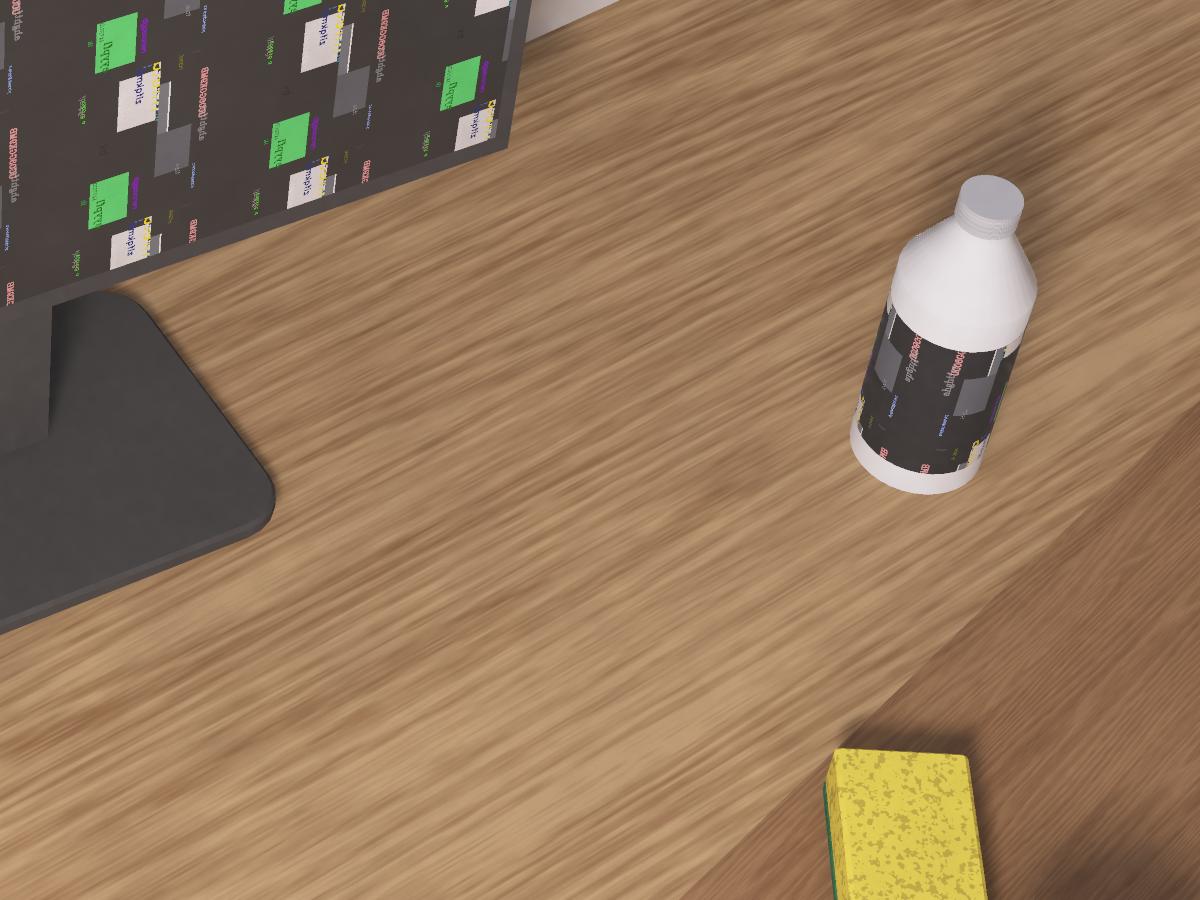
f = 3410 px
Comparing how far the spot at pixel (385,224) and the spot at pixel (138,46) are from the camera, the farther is the spot at pixel (385,224).
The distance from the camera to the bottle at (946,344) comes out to 1.60 m.
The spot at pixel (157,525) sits 1.58 m from the camera.
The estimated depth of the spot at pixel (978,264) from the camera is 1.58 m.
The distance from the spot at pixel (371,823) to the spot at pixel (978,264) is 0.38 m.
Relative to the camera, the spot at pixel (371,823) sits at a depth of 1.49 m.
